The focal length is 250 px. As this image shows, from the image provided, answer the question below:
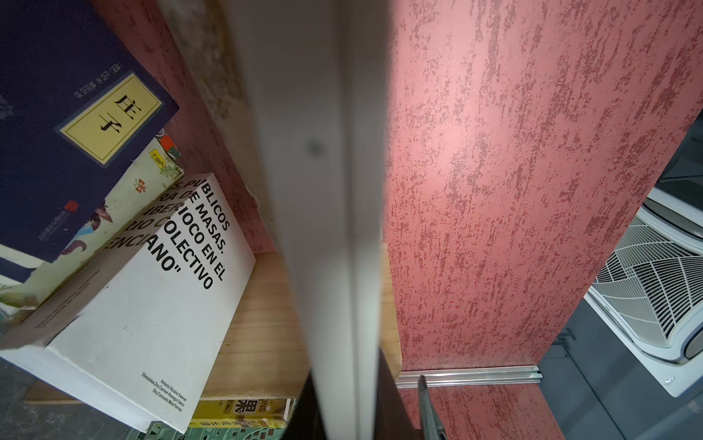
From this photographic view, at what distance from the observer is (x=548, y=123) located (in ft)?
1.168

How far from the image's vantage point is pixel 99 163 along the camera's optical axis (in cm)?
19.8

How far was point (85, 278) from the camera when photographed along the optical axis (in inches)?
7.63

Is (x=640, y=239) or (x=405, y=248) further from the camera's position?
(x=640, y=239)

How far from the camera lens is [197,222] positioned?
288 mm

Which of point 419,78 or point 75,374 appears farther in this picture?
point 419,78

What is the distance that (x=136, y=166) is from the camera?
0.247 meters

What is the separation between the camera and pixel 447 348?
2.344 feet

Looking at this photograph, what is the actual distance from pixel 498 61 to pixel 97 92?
16.84 inches

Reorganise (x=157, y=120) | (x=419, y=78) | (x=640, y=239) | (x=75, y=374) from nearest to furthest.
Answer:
(x=75, y=374), (x=157, y=120), (x=419, y=78), (x=640, y=239)

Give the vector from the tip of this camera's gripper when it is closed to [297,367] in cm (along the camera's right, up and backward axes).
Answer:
(-5.9, -10.8, -18.4)

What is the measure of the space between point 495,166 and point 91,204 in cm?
48.5

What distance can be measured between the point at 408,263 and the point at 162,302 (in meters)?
0.422

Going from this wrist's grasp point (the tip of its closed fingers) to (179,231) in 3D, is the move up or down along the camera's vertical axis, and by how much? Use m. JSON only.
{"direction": "up", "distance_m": 0.038}

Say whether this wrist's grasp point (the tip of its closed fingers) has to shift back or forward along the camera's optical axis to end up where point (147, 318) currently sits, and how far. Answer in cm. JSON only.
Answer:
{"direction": "forward", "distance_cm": 12.1}

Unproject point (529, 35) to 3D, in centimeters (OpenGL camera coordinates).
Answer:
(22.2, 21.1, -30.2)

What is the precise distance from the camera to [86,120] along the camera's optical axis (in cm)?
19.4

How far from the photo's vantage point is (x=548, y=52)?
31.0 centimetres

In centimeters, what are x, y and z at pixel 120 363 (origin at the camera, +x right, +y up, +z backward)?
(-17.9, -10.6, -19.3)

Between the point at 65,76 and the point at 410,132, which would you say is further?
the point at 410,132

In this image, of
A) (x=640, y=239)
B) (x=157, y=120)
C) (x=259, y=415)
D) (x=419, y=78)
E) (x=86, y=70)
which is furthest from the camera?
(x=640, y=239)

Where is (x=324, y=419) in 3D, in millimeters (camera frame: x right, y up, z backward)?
(-6, -49, -64)

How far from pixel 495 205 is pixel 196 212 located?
1.515 feet

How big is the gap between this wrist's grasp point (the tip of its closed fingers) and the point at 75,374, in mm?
212

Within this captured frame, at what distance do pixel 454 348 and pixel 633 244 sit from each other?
168.4cm

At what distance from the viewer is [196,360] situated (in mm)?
267

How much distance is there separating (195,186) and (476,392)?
92.3 centimetres
